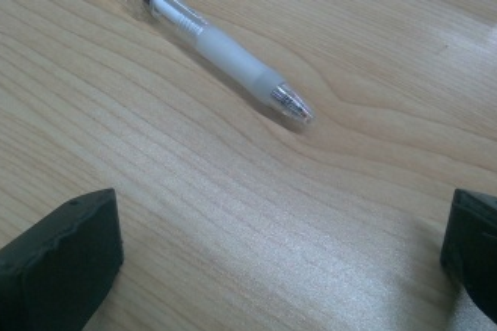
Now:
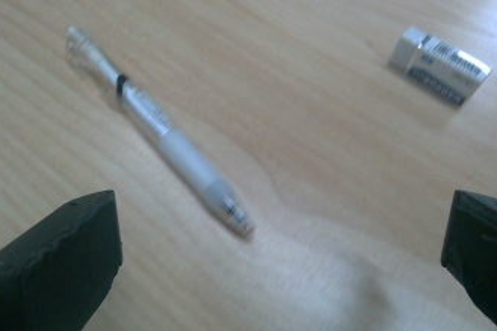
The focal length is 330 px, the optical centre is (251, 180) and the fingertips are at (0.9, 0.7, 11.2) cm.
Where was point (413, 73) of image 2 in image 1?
out of view
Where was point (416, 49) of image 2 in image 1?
out of view
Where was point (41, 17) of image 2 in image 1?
out of view
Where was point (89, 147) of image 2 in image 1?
[118, 56]
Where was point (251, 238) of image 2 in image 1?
[309, 130]
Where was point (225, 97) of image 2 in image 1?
[260, 2]
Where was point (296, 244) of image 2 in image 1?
[359, 133]
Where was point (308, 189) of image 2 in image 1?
[364, 83]
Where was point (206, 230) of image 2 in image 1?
[258, 127]
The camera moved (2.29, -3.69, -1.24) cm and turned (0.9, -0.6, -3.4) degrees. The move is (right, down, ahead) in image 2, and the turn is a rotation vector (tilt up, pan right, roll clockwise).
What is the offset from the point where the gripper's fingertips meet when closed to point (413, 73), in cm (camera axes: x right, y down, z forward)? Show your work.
Match in image 1: out of view, so can't triangulate
Estimated depth ≈ 16.9 cm
Right of the camera = (x − centre x) × depth / focal length = (413 − 251) × 16.9 / 330 = 8.3 cm
Down from the camera = (y − centre y) × depth / focal length = (73 − 180) × 16.9 / 330 = -5.5 cm
Offset = (right, down, depth) − fingertips = (8.3, -5.5, 16.9) − (0.9, 0.7, 11.2) = (7.4, -6.2, 5.7) cm
Would the fingertips close on that exact spot? no
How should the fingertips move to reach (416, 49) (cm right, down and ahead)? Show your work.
Match in image 1: out of view, so can't triangulate
Estimated depth ≈ 16.0 cm
Right of the camera ≈ 8.1 cm
Down from the camera ≈ -6.5 cm
Offset = (right, down, depth) − fingertips = (8.1, -6.5, 16.0) − (0.9, 0.7, 11.2) = (7.2, -7.2, 4.8) cm
Would the fingertips close on that exact spot? no
